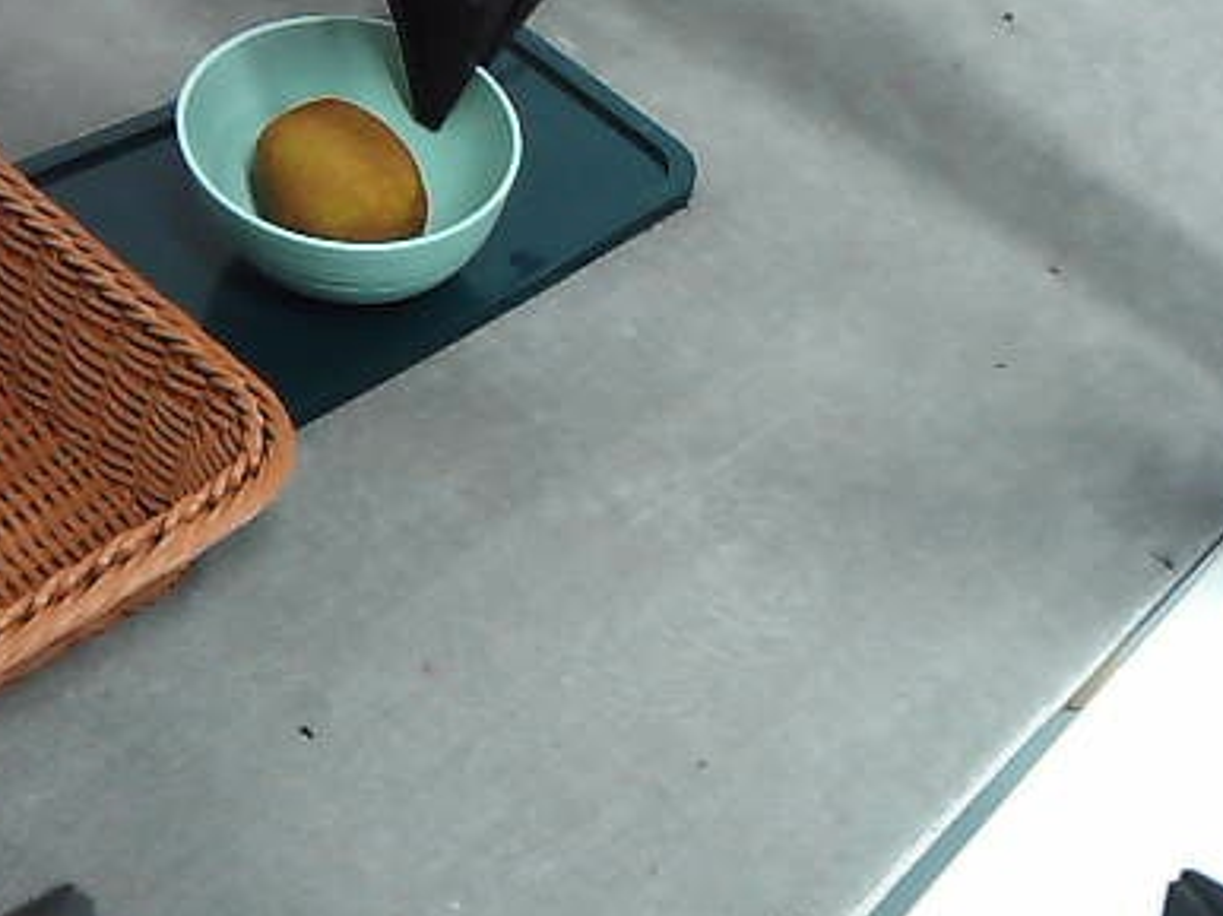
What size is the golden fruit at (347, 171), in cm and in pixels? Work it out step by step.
Physical size ≈ 6.1 cm
Edge pixels: (251, 171), (419, 171)
Apparent size = 419 - 251 = 168 px
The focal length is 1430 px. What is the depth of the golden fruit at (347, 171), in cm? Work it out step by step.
Distance = focal length * physical size / apparent size = 1430 * 6.1 / 168 = 51.9 cm
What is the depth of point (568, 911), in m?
0.41
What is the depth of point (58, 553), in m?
0.45
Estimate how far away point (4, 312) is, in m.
0.47
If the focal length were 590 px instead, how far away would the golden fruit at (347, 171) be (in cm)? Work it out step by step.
Distance = focal length * physical size / apparent size = 590 * 6.1 / 168 = 21.4 cm
